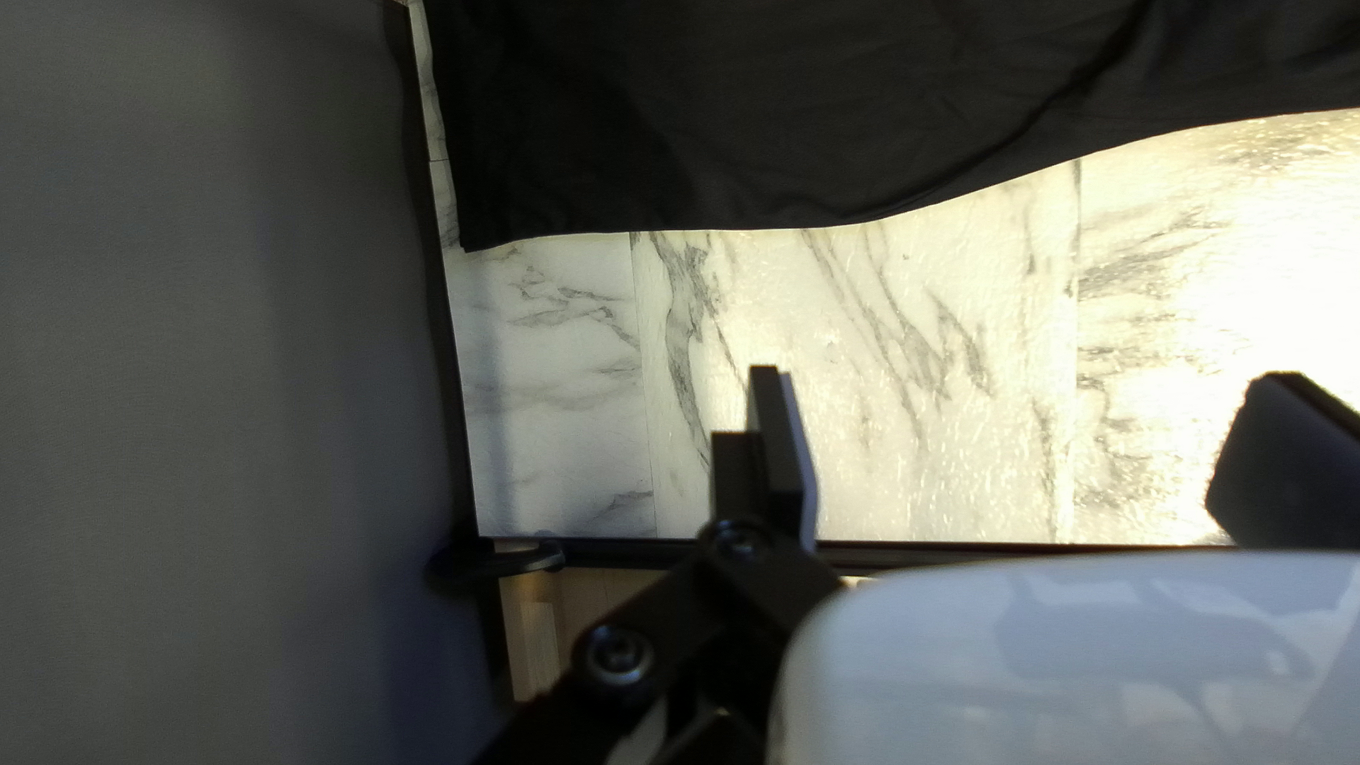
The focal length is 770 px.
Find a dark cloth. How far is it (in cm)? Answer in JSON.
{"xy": [687, 112], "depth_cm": 54.0}
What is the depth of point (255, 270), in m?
0.464
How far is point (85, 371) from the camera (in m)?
0.368
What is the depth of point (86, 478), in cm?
36.8
